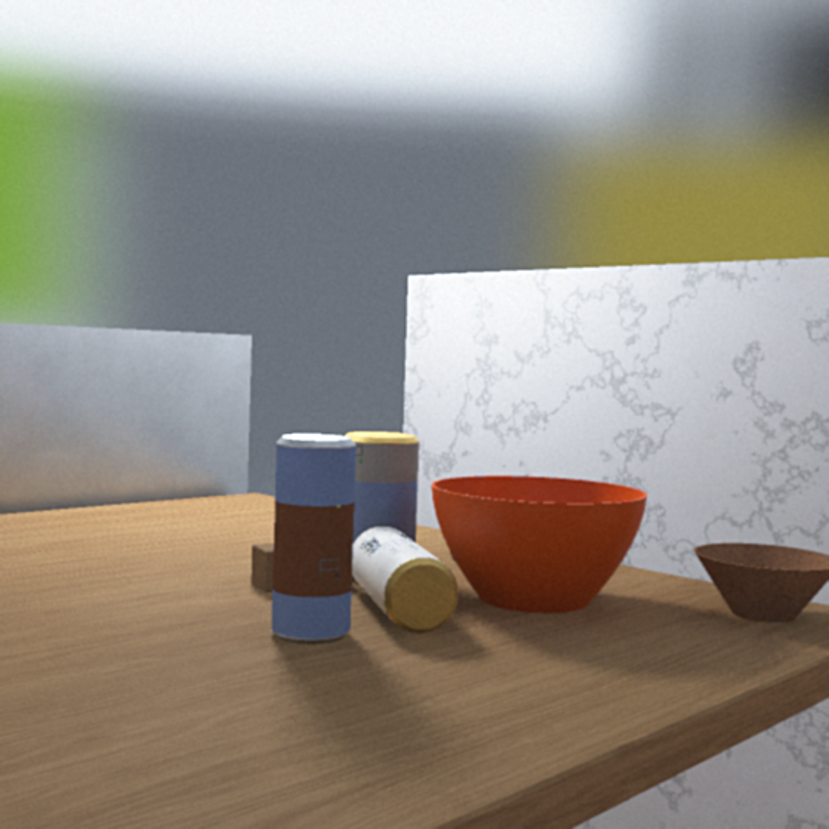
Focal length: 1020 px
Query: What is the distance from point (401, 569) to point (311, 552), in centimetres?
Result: 6.9 centimetres
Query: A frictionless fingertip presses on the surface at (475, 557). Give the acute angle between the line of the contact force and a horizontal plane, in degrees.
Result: 27°
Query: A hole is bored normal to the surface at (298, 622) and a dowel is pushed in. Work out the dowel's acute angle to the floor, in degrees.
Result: 0°
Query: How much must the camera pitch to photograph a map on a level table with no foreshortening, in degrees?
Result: 87°
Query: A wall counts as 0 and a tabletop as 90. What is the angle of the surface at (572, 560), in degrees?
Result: 26°
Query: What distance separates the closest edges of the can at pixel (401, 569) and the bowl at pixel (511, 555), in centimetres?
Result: 2.1 centimetres
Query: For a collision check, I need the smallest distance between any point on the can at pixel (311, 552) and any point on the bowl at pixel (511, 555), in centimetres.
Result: 9.5 centimetres
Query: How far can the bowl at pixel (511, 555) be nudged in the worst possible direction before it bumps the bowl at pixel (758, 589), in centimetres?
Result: 4.6 centimetres
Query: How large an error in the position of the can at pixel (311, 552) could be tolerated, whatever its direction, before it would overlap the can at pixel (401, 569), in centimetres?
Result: 2.2 centimetres
